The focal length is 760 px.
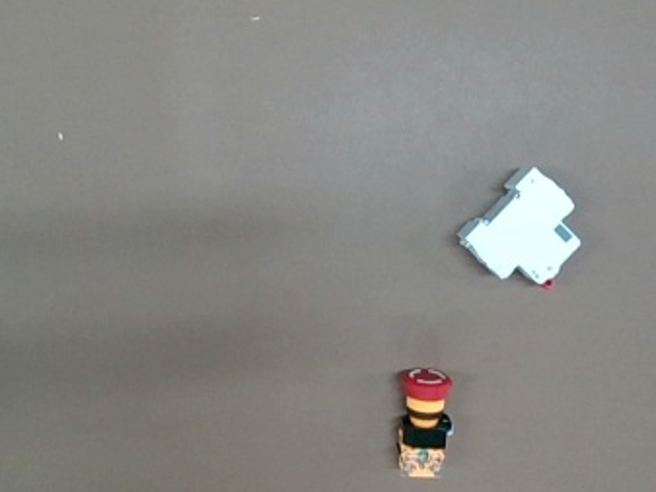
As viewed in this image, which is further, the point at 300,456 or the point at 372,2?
the point at 300,456

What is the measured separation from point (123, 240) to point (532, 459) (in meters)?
0.364

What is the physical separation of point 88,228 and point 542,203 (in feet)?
1.103

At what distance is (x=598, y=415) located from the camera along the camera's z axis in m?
0.597

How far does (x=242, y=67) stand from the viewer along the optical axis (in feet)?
1.841

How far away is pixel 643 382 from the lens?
1.952 ft

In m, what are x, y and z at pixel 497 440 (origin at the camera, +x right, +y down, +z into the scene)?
(0.136, 0.156, 0.598)

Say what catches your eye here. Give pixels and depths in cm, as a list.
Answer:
- white block [522,226]: 54.6 cm

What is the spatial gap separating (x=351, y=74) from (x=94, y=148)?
0.649 feet

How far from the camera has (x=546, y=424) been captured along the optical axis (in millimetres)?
597

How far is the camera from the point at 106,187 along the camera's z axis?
22.38 inches

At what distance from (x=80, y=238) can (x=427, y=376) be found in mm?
281

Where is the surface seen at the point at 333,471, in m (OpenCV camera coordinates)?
(0.005, 0.178, 0.597)

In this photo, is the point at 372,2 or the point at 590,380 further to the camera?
the point at 590,380

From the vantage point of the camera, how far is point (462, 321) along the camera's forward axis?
58.6 cm

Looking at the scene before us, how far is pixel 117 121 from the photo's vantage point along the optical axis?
22.18 inches

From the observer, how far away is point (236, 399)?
58.8 cm
